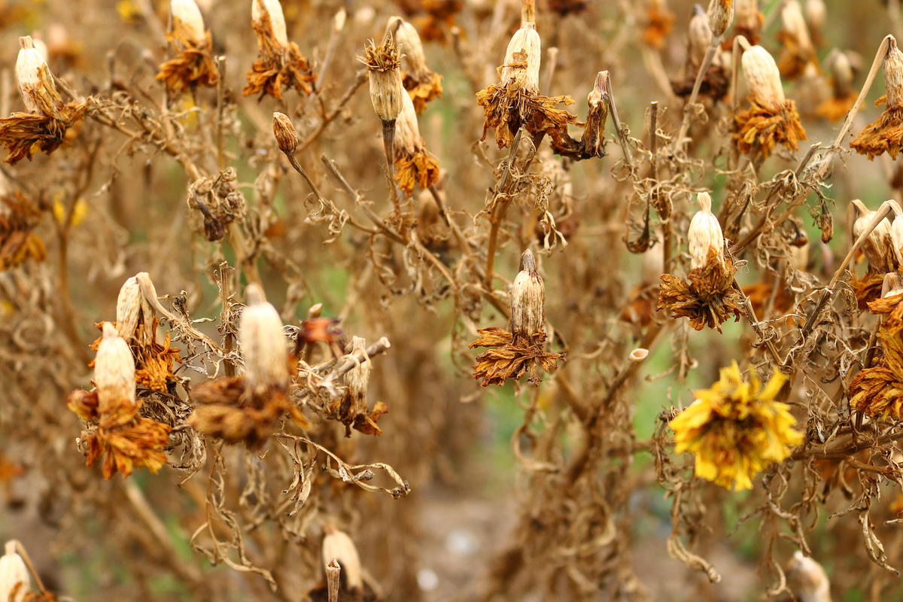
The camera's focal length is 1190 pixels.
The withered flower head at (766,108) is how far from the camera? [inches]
14.9
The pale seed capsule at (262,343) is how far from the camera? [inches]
11.3
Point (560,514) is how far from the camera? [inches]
19.0
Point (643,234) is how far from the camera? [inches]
15.1
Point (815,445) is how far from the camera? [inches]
14.8
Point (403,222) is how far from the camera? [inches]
15.2
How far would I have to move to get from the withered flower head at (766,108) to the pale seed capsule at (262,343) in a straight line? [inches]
7.3
